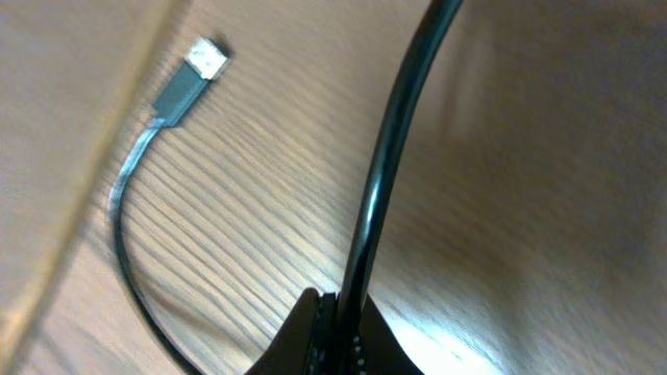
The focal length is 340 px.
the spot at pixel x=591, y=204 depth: 10.3 centimeters
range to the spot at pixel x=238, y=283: 14.7 centimeters
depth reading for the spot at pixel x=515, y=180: 11.0 centimeters
